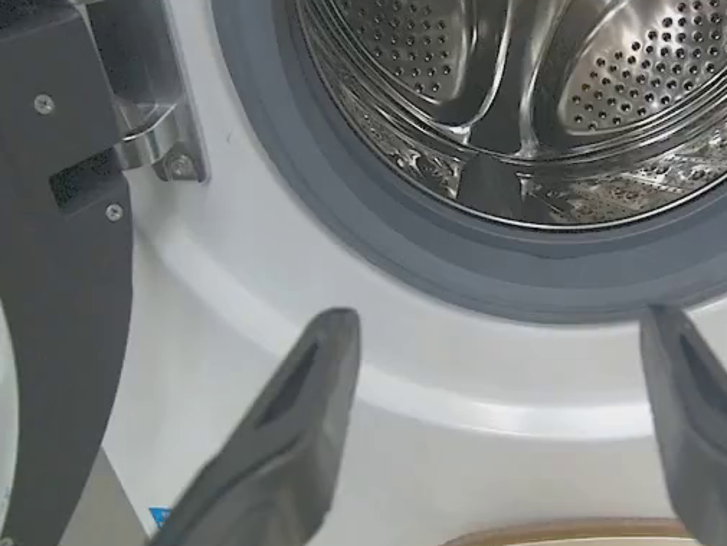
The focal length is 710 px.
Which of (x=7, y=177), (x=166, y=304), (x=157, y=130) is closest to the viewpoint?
(x=7, y=177)

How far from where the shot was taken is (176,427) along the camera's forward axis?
0.495 metres

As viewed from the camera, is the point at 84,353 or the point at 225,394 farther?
the point at 225,394

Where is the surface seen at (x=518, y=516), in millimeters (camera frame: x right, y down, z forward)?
(108, 175, 492)

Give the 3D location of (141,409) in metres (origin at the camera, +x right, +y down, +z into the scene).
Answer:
(-0.139, 0.088, 0.490)

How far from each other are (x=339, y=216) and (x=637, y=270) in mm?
173

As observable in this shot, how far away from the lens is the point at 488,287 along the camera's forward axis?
0.407 meters

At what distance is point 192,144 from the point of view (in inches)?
15.15

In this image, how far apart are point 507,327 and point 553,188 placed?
0.116 meters

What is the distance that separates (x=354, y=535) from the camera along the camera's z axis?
0.536 metres

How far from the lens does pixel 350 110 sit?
0.434 metres

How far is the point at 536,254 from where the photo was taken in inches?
17.34

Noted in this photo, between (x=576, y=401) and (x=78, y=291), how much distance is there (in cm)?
28.4

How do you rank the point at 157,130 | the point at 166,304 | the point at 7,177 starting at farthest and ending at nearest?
the point at 166,304 > the point at 157,130 > the point at 7,177

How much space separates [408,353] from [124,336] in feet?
0.523

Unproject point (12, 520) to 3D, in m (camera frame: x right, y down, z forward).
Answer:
(-0.152, 0.109, 0.344)

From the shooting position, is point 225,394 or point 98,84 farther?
point 225,394

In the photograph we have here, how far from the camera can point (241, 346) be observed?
0.440 metres

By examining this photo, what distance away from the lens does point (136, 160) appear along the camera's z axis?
357 millimetres

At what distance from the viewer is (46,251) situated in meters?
0.327

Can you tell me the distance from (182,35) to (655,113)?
29.5 cm

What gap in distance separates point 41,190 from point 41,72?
0.047 metres
